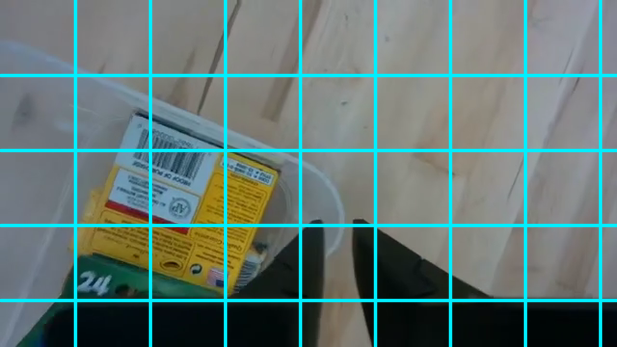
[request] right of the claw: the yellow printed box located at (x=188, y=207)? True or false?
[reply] False
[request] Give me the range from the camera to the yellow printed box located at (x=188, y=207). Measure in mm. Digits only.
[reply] 140
